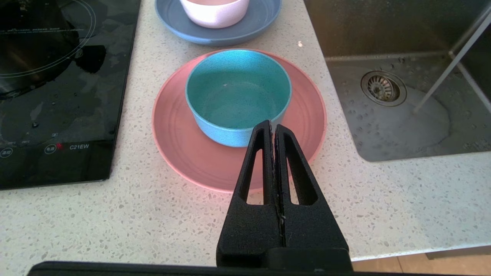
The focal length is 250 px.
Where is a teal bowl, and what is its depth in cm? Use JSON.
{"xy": [237, 92], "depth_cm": 31.8}
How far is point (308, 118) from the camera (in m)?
0.301
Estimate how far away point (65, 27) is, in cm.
39.2
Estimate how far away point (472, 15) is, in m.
0.623
